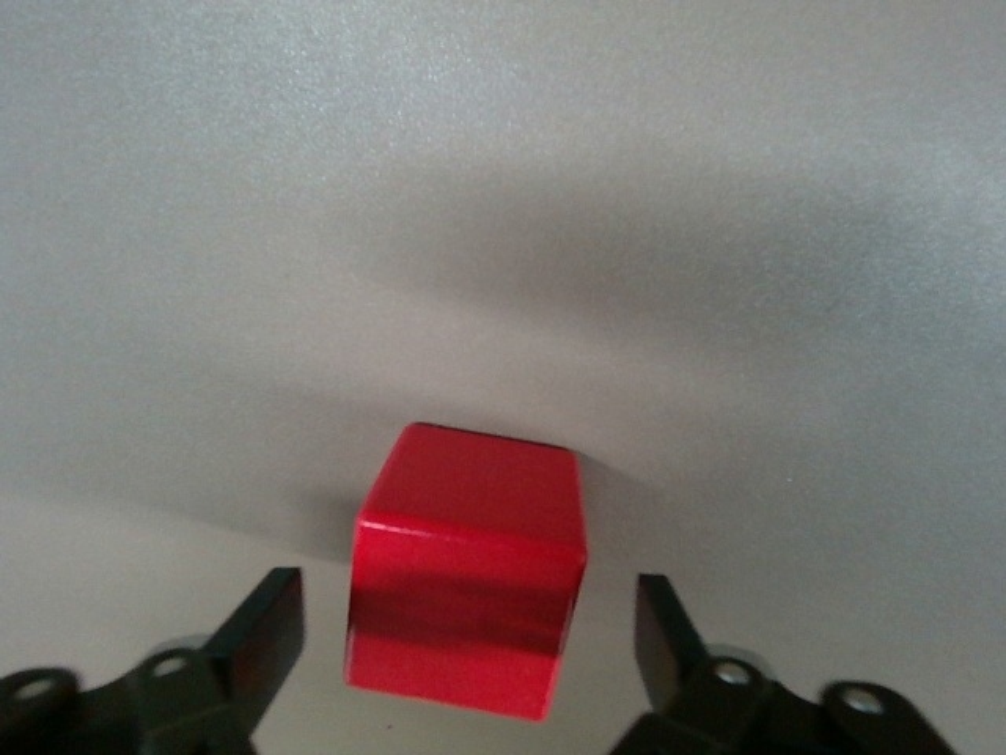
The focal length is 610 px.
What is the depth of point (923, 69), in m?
0.132
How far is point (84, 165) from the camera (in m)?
0.154
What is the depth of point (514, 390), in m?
0.165
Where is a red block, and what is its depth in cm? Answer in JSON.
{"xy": [467, 570], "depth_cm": 12.7}
